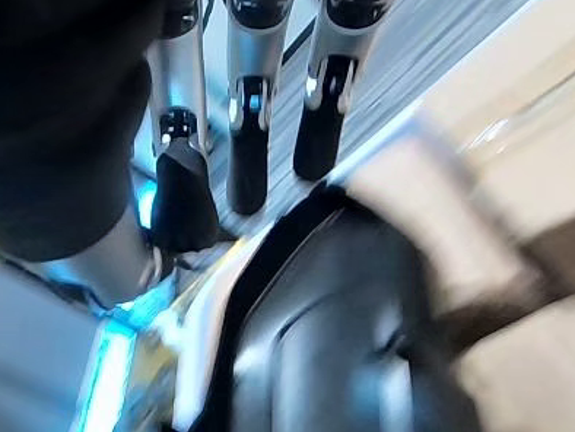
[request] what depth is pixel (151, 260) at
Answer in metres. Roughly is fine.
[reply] Approx. 0.11 m
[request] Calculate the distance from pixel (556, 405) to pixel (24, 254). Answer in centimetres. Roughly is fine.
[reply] Approx. 23 cm
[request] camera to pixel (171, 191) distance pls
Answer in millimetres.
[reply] Approx. 117 mm
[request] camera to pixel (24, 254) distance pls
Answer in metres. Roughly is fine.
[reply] Approx. 0.09 m
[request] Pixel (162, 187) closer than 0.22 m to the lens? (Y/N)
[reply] Y
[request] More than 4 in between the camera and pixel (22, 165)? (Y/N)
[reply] N
